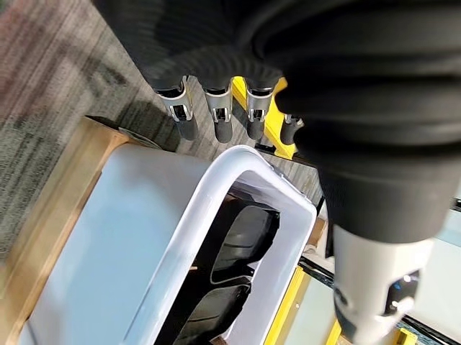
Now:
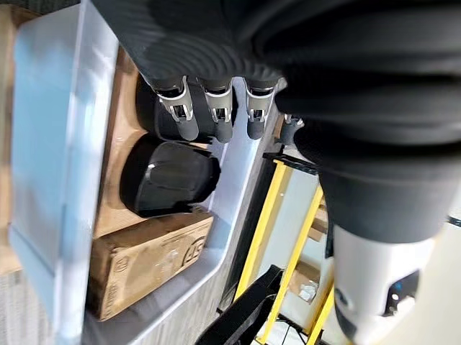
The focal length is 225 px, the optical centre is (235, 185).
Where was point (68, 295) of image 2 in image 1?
out of view
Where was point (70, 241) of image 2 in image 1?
out of view
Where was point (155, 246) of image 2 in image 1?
out of view
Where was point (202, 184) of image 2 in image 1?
[227, 306]
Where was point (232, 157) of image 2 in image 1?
[262, 279]
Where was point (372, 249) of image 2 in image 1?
on the gripper
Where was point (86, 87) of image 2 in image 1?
[172, 252]
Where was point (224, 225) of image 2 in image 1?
out of view
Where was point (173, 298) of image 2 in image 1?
out of view
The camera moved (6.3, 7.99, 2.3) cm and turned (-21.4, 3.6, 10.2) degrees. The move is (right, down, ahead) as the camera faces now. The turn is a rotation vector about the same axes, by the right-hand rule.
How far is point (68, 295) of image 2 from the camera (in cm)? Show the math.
Match in image 1: out of view, so can't triangulate
Depth: about 26.5 cm
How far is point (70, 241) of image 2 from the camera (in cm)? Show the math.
Match in image 1: out of view, so can't triangulate
Depth: about 24.1 cm
